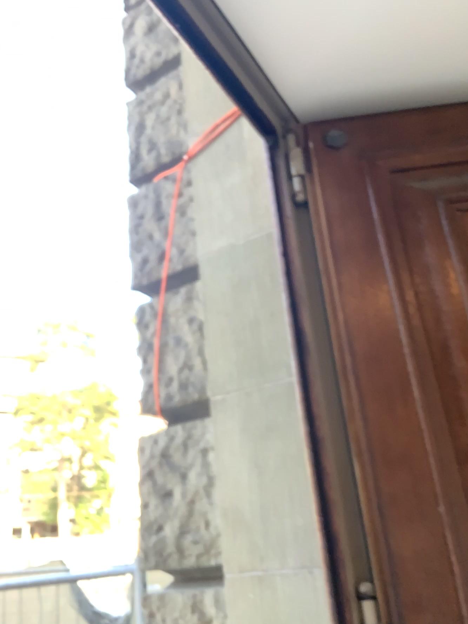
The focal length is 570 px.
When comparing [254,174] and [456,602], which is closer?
[456,602]

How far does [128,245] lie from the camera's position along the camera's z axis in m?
2.31

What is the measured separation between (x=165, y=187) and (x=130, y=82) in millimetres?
664

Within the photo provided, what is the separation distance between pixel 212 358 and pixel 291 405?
0.33 metres

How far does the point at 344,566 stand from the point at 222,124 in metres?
1.53

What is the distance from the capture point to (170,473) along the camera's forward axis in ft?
6.20

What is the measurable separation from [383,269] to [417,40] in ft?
2.07

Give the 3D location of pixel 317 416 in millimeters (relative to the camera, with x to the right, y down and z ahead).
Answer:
(209, 261, 1427)

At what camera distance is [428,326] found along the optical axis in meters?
1.40

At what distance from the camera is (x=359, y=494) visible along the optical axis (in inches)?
51.0

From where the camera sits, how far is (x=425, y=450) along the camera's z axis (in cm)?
130

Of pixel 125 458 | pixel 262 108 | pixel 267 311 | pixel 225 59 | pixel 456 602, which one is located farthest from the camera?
pixel 125 458

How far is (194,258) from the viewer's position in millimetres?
2080

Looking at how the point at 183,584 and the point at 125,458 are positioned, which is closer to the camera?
the point at 183,584

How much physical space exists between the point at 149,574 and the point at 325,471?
0.87 metres

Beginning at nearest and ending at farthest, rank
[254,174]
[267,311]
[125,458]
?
[267,311]
[254,174]
[125,458]

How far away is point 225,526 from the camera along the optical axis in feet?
5.46

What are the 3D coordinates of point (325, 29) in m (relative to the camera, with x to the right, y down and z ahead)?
(0.23, -0.72, 1.46)

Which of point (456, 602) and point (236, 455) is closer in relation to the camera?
point (456, 602)

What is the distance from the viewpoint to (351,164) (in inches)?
62.6

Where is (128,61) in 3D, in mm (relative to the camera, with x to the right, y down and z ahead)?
(-487, -1155, 2634)

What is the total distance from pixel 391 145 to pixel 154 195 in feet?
3.35

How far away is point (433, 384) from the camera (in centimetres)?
135
